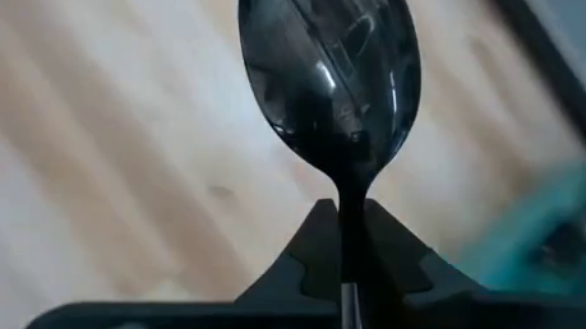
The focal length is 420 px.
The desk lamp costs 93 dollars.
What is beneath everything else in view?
A light wooden surface
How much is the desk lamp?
93 dollars
how far is the black spoon at (x=331, y=58) from the spot at (x=193, y=297) in real life
Give it in inches. No need to be exact.
About 11 inches
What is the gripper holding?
The gripper is holding a dark, shiny spoon.
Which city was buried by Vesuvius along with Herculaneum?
Pompeii
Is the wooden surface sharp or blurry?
The wooden surface looks blurry.
